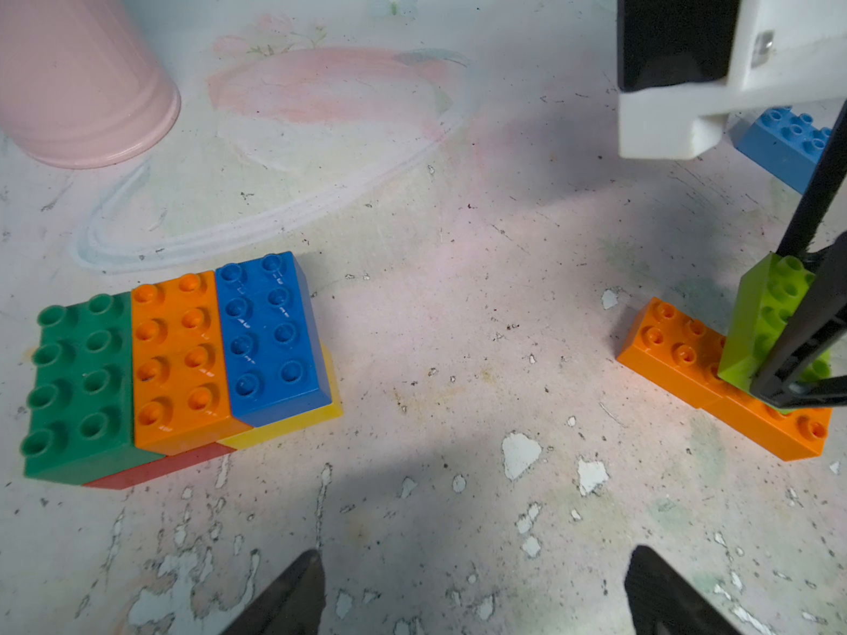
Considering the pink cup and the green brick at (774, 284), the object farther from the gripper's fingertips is the pink cup.
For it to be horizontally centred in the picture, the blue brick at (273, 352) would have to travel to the right.
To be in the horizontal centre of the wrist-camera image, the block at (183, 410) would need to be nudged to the right.
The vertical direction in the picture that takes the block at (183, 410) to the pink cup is up.
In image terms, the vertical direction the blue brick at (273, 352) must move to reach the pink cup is up.
